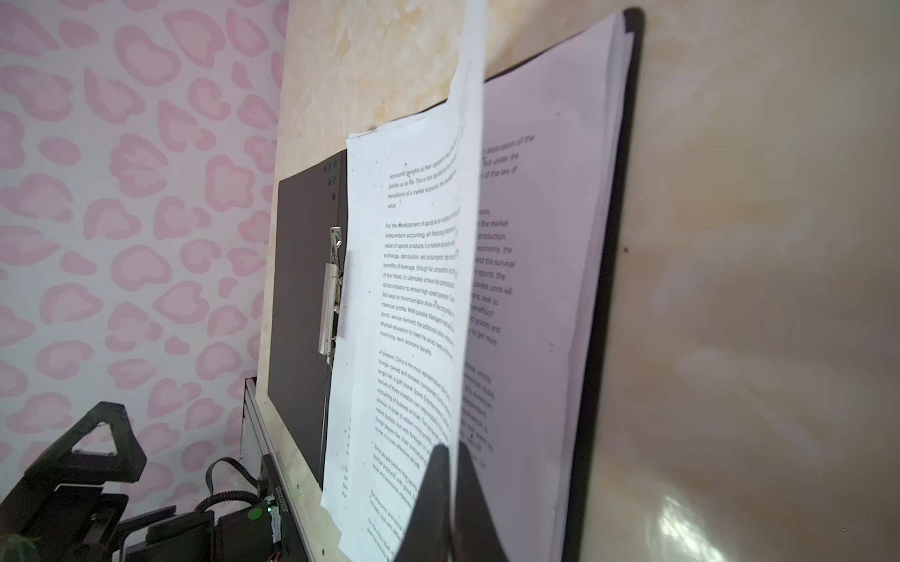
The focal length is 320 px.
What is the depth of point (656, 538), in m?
0.099
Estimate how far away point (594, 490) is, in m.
0.113
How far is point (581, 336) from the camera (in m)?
0.112
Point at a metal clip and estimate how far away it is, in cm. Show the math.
Pixel: (333, 268)
Edge pixels: (325, 355), (338, 227)
Apparent size = √((338 - 325)² + (355 - 227)²) = 129 px
Physical size ≈ 10.7 cm
Distance from the camera = focal length × physical size / apparent size = 320 × 10.7 / 129 = 26.5 cm
